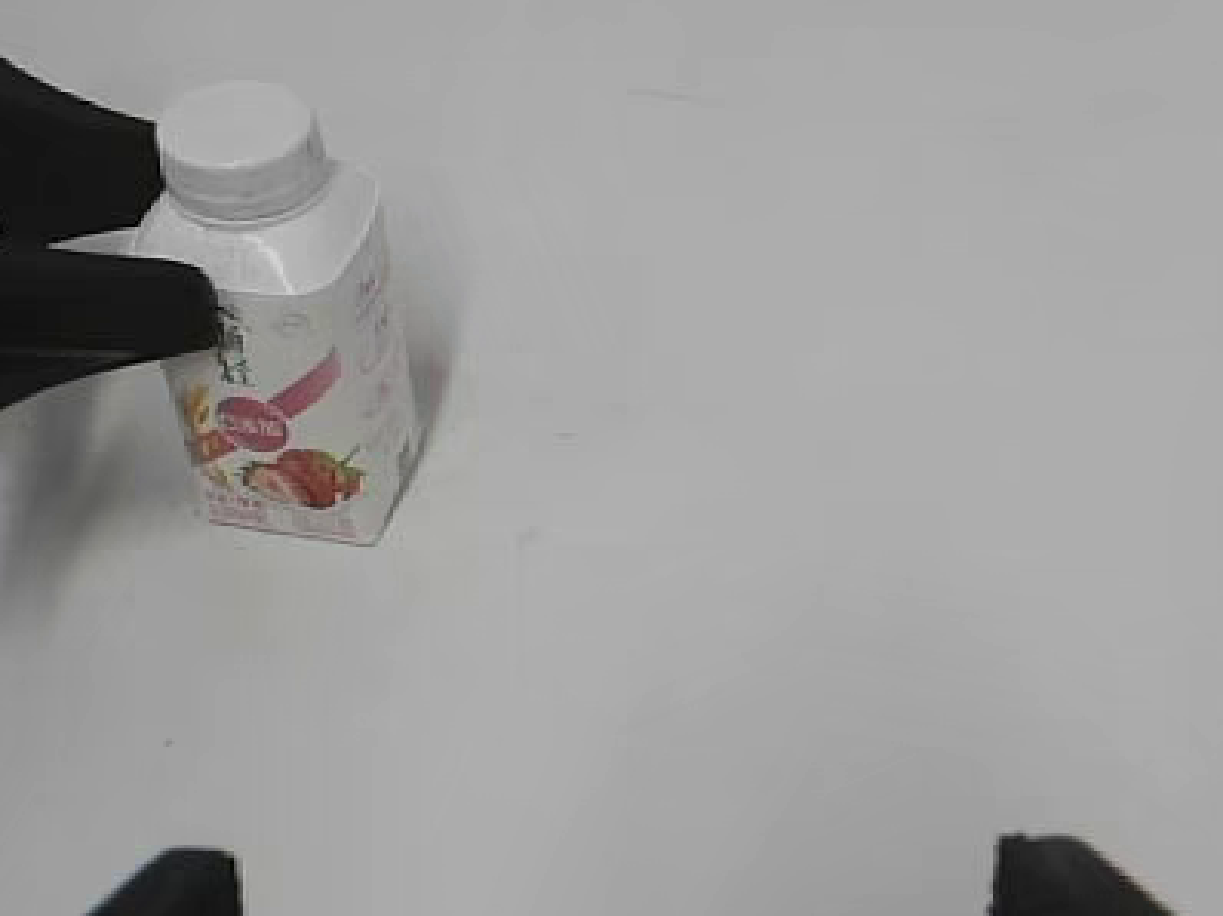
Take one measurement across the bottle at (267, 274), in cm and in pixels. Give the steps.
True size ≈ 13.0 cm
Edges: (234, 85), (314, 539)
Size in pixels = √((314 − 234)² + (539 − 85)²) = 461 px
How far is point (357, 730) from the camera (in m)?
0.414
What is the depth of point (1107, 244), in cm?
51.7
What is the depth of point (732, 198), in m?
0.540
